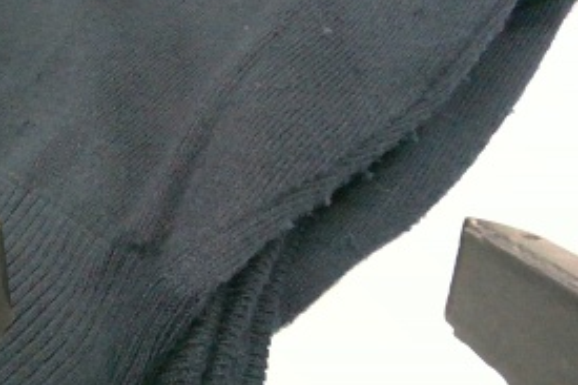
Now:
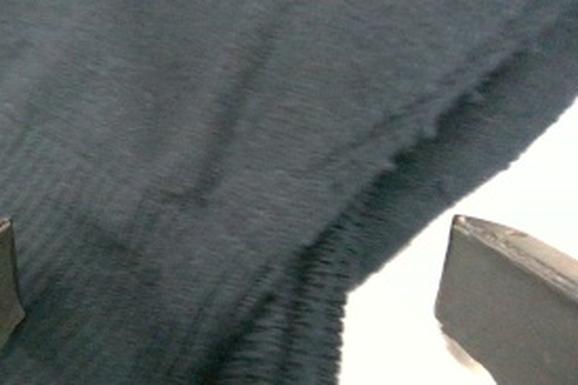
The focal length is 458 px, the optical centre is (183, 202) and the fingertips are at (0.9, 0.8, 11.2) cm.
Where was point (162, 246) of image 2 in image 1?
[124, 285]
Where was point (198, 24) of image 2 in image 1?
[165, 113]
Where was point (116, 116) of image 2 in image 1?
[97, 184]
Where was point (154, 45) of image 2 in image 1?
[130, 130]
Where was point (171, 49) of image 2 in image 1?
[143, 133]
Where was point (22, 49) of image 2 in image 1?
[26, 129]
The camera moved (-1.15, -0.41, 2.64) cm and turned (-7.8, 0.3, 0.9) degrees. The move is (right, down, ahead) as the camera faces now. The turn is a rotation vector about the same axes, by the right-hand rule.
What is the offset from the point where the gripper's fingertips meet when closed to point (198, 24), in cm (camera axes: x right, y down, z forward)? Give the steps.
Same point in image 1: (165, 113)
Lens distortion: small
Without the rotation = (165, 113) rotated by (7.8, -0.3, -0.9) degrees = (160, 46)
Shift in x = 160 - 198 = -38 px
Pixels from centre = 160 - 183 = -23 px
Depth = (focal length * move right - pixels from centre * move ahead) / shift = (458 * (-1.15) - (-23) * 2.64) / (-38) = (-526.7 - (-60.72)) / (-38) = -465.98 / (-38) = 12.3 cm
Right of the camera = (x - centre x) * depth / focal length = (198 - 183) * 12.3 / 458 = 0.4 cm
Down from the camera = (y - centre y) * depth / focal length = (24 - 202) * 12.3 / 458 = -4.8 cm
From the fingertips = (right, down, depth) - fingertips = (0.4, -4.8, 12.3) - (0.9, 0.8, 11.2) = (-0.5, -5.6, 1.1) cm
Would closing now pinch that exact spot? no
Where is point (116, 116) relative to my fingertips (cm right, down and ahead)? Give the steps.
Same point in image 1: (97, 184)
Lens distortion: small
Without the rotation = (97, 184) rotated by (7.8, -0.3, -0.9) degrees = (92, 122)
Shift in x = 92 - 116 = -24 px
Pixels from centre = 92 - 183 = -91 px
Depth = (focal length * move right - pixels from centre * move ahead) / shift = (458 * (-1.15) - (-91) * 2.64) / (-24) = (-526.7 - (-240.24)) / (-24) = -286.46 / (-24) = 11.9 cm
Right of the camera = (x - centre x) * depth / focal length = (116 - 183) * 11.9 / 458 = -1.7 cm
Down from the camera = (y - centre y) * depth / focal length = (116 - 202) * 11.9 / 458 = -2.2 cm
From the fingertips = (right, down, depth) - fingertips = (-1.7, -2.2, 11.9) - (0.9, 0.8, 11.2) = (-2.6, -3.0, 0.7) cm
Would closing now pinch that exact spot? no
